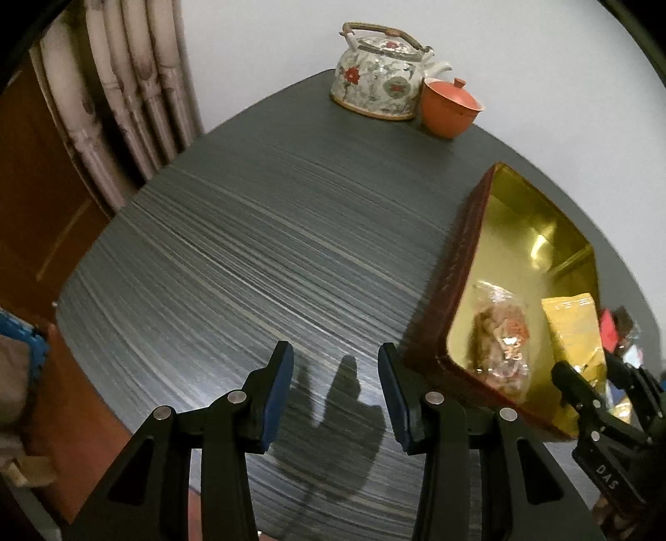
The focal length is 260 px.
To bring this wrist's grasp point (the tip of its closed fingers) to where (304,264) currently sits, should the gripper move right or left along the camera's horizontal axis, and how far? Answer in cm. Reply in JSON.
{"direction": "left", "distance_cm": 2.1}

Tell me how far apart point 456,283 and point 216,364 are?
167mm

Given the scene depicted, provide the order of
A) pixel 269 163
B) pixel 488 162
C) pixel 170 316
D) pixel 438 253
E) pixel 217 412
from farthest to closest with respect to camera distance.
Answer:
pixel 488 162, pixel 269 163, pixel 438 253, pixel 170 316, pixel 217 412

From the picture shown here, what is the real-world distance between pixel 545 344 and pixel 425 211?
18.1 centimetres

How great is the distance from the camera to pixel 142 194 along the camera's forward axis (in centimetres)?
20.0

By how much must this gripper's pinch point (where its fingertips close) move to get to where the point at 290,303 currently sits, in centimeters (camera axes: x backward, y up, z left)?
(-4.4, 1.9, 2.9)

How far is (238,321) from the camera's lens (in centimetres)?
16.4

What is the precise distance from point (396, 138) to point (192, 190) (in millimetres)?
242

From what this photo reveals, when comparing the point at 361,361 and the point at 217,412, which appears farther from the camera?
the point at 361,361

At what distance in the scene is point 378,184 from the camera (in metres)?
0.24

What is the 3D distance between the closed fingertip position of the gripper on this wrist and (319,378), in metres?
0.04

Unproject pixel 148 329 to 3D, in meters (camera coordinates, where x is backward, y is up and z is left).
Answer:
(-0.150, -0.036, 0.136)

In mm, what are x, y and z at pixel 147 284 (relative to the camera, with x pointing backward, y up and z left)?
(-164, -3, 148)

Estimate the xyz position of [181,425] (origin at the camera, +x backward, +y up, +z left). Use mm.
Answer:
(-62, -47, 49)

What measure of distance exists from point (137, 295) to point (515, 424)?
9.36 inches

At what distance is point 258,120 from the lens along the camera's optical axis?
26.6 cm

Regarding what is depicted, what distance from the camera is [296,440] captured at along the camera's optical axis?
0.444 ft

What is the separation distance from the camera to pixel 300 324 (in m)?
0.17

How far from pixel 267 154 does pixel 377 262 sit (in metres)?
0.16

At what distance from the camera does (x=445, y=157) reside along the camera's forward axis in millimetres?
278

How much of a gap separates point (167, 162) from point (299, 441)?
0.94m

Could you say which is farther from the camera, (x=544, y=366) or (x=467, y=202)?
(x=467, y=202)

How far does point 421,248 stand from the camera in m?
0.21

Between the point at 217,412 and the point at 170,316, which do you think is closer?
the point at 217,412

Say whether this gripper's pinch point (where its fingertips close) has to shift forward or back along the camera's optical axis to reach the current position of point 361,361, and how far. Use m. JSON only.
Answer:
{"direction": "forward", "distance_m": 0.032}

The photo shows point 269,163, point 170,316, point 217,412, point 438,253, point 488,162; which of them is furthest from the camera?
point 488,162

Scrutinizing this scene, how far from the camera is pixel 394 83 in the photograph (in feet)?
0.80
